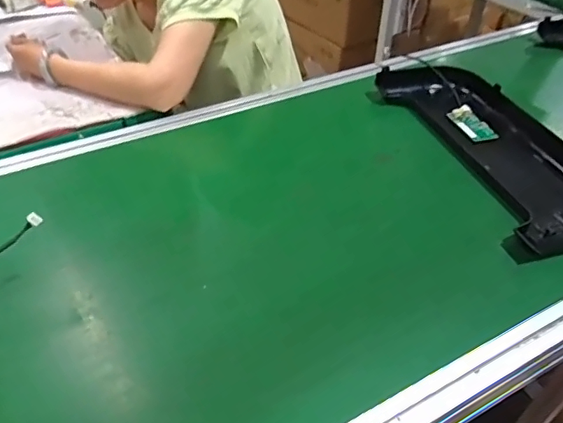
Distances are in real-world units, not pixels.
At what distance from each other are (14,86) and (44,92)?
73 millimetres

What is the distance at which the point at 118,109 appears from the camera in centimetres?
89.5

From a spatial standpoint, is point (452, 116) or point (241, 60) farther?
point (241, 60)

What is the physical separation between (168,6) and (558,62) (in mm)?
854

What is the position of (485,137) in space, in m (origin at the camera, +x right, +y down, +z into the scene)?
(0.347, -0.118, 0.868)

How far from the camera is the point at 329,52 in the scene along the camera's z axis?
2.503m

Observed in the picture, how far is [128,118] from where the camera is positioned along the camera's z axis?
900mm

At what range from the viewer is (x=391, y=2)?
203.9 centimetres

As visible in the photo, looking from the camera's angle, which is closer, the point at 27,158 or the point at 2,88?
the point at 27,158

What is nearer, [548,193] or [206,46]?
[548,193]

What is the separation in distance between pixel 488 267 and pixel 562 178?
0.792ft

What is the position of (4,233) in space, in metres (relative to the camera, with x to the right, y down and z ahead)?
(-0.391, 0.036, 0.693)

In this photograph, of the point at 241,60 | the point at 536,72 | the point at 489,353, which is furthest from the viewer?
the point at 536,72

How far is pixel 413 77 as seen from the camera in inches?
39.25

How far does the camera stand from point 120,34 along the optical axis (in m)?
1.105

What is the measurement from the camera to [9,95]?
3.035ft

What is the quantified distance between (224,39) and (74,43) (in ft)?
1.235

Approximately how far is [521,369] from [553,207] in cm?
29.8

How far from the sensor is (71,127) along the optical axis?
2.863 ft

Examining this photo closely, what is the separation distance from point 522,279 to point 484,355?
0.450 feet

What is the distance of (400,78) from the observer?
99.8 cm

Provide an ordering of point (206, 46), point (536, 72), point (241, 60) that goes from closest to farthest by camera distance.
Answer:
point (206, 46) < point (241, 60) < point (536, 72)

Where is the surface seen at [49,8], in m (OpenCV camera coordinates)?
(-0.575, -0.487, 1.303)
